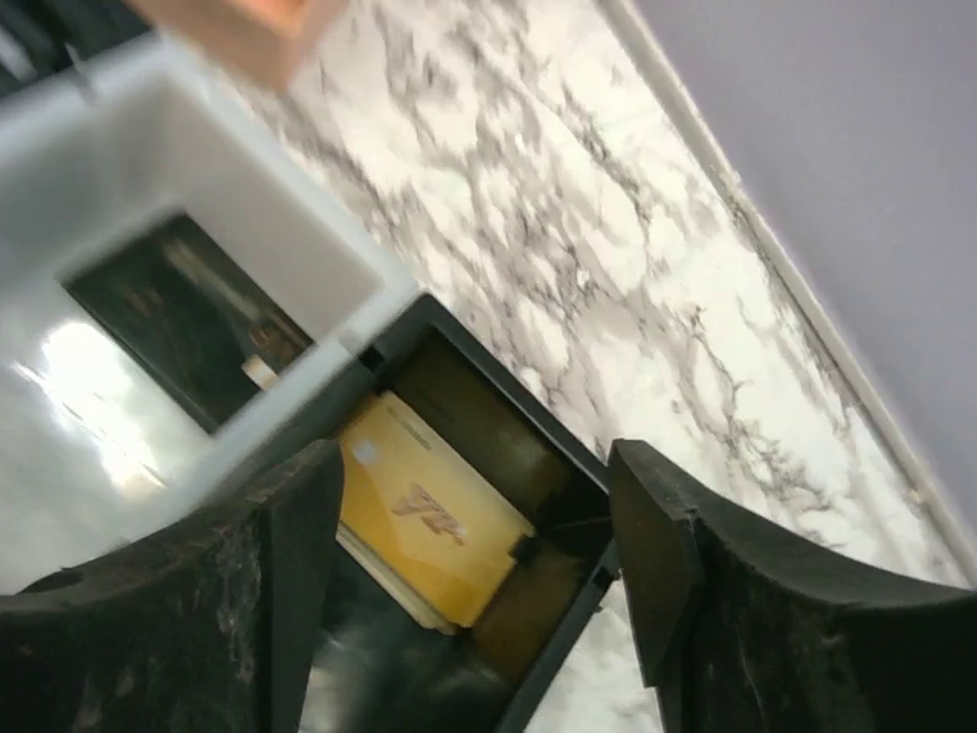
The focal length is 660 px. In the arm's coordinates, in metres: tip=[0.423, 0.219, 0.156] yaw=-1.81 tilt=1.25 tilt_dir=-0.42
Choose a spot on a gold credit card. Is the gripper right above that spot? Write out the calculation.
Gold credit card: pixel (432, 527)
Spot straight below the gripper: (321, 519)
Error right in the image ≈ 0.042 m
Error up in the image ≈ -0.003 m
Image right, in the arm's axes = (cos(yaw), sin(yaw)) = (cos(-1.81), sin(-1.81)) = (-0.237, -0.972)
Image up, in the arm's axes = (-sin(yaw), cos(yaw)) = (0.972, -0.237)
Move = error right × image right + error up × image up = 0.042 × (-0.237, -0.972) + (-0.003) × (0.972, -0.237) = (-0.013, -0.040) m
New position = tip + move = (0.423, 0.219) + (-0.013, -0.040) = (0.410, 0.179) m
Distance to move = √((-0.013)² + (-0.040)²) = 0.042 m
Lined up (within 0.02 m)? 0.042 ≥ 0.02, so no
